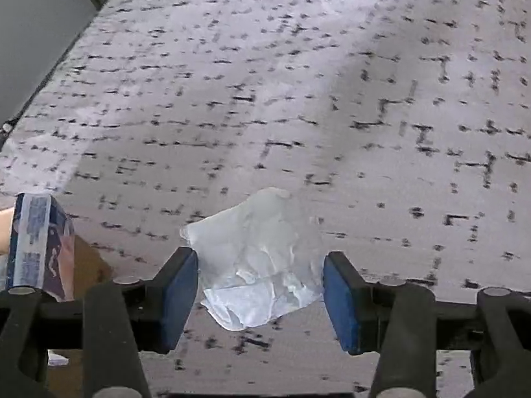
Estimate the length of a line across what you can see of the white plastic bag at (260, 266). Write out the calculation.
Actual span: about 3.6 cm
Endpoints: (235, 206), (282, 315)
Span in the image = sqrt((282 - 235)^2 + (315 - 206)^2) = 119 px
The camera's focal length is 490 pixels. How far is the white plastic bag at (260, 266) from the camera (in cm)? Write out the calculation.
Depth = focal length * actual span / span in the image = 490 * 3.6 / 119 = 14.8 cm
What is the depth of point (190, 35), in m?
0.53
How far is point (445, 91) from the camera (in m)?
0.32
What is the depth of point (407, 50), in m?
0.36
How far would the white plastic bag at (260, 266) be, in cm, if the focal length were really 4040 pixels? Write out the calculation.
Depth = focal length * actual span / span in the image = 4040 * 3.6 / 119 = 122.2 cm
